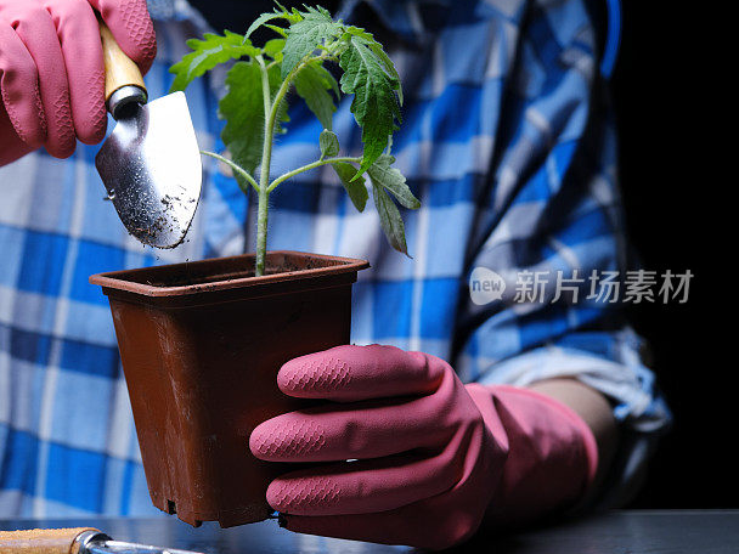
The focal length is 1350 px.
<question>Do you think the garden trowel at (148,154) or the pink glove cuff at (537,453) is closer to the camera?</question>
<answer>The garden trowel.</answer>
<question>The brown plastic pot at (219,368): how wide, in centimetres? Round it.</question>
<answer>11 centimetres.</answer>
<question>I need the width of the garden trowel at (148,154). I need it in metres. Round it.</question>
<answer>0.04 metres.</answer>
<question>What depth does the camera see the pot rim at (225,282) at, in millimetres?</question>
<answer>540 millimetres.</answer>
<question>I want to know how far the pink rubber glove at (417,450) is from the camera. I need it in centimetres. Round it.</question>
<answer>61 centimetres.</answer>
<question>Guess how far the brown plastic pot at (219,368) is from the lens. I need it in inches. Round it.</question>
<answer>22 inches.</answer>
